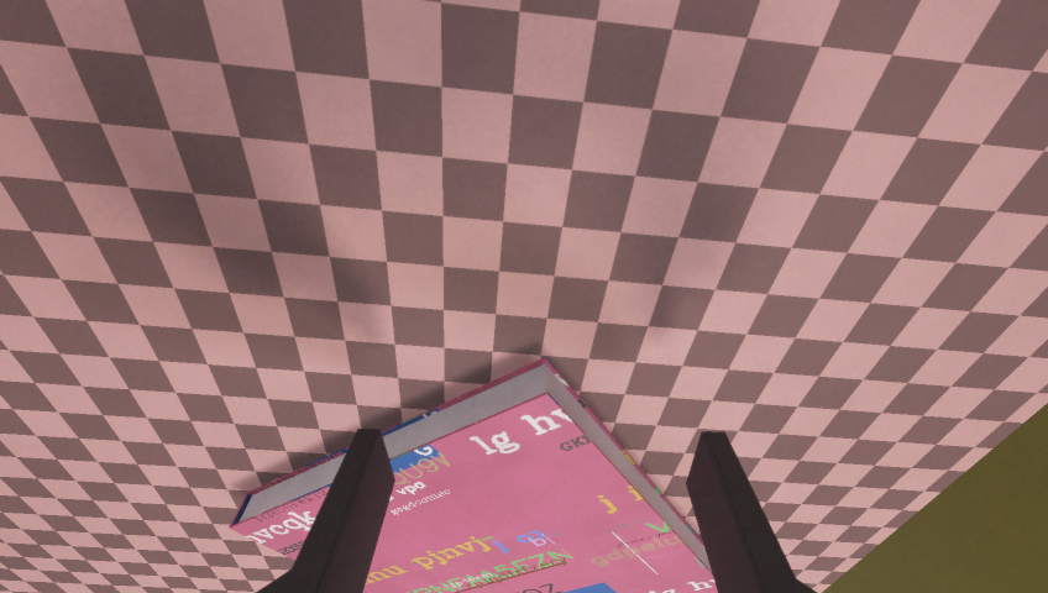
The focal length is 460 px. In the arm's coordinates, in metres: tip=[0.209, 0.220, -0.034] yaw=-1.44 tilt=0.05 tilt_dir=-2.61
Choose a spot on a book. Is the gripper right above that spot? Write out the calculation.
Book: at (503, 502)
Spot straight below the gripper: (536, 358)
Offset right in the image: about -0.015 m
Offset up in the image: about -0.065 m
Image right, in the arm's axes = (cos(yaw), sin(yaw)) = (cos(-1.44), sin(-1.44)) = (0.130, -0.991)
Image up, in the arm's axes = (-sin(yaw), cos(yaw)) = (0.991, 0.130)
Move = offset right * image right + offset up * image up = -0.015 * (0.130, -0.991) + (-0.065) * (0.991, 0.130) = (-0.066, 0.006) m
Target = tip + move = (0.209, 0.220) + (-0.066, 0.006) = (0.143, 0.226) m
Length of the move = sqrt((-0.066)^2 + 0.006^2) = 0.066 m
Lined up (within 0.02 m)? 0.066 >= 0.02, so no
